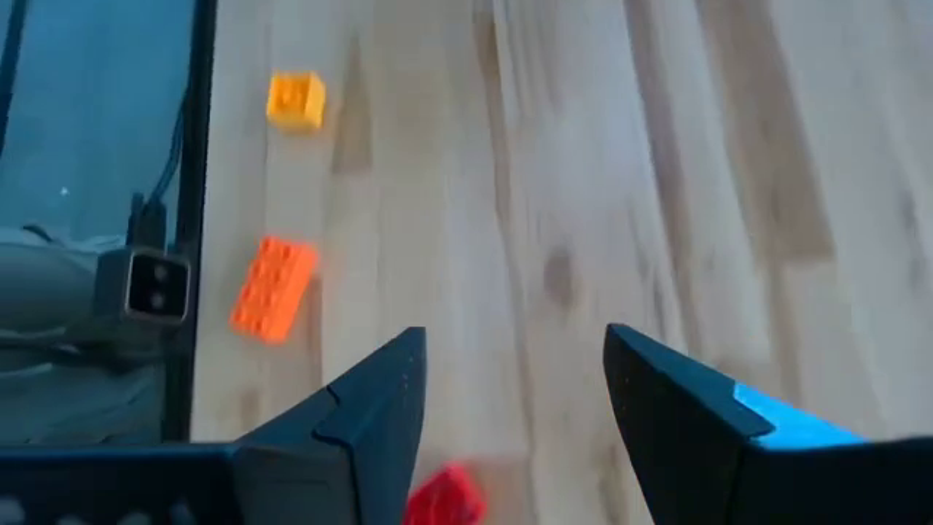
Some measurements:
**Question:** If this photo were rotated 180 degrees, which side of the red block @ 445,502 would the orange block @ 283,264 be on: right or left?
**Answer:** right

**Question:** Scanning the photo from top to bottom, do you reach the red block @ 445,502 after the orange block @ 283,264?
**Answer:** yes

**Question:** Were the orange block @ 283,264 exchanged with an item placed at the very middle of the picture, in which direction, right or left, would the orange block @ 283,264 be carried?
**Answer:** right

